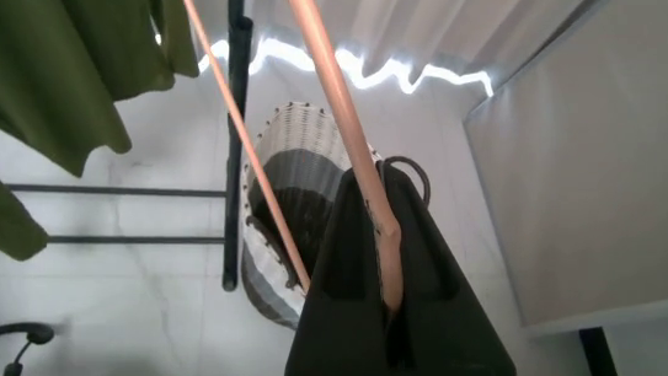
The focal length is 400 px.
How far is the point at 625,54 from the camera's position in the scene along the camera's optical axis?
3.352 feet

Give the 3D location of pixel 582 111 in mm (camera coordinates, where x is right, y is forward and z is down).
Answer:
(729, 1130, -226)

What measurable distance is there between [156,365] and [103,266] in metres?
0.30

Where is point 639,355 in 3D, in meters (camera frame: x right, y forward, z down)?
(0.830, 1.037, 0.457)

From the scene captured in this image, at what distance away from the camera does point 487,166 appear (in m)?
1.48

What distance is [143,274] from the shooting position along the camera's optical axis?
41.46 inches

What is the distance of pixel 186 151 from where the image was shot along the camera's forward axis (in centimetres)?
123.2

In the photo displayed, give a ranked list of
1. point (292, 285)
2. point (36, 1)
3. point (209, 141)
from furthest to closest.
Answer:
point (209, 141), point (292, 285), point (36, 1)

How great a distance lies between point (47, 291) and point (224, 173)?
0.55 meters

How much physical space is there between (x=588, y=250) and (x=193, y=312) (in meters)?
1.10

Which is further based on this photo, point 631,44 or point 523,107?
point 523,107

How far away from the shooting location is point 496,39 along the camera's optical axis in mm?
1460

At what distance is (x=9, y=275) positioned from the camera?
97.1 cm

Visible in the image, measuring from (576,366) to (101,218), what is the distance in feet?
4.99

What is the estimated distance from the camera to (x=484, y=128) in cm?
152.8

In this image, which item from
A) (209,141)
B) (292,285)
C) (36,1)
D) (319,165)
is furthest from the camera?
(209,141)

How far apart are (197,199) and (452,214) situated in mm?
863

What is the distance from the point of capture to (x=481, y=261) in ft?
4.41

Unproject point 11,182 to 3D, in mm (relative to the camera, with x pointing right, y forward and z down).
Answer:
(-877, 1060, -15)

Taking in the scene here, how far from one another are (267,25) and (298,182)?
0.60 meters

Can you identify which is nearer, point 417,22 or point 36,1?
point 36,1

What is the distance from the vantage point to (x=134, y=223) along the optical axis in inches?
43.39

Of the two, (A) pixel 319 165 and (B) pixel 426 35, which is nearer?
(A) pixel 319 165
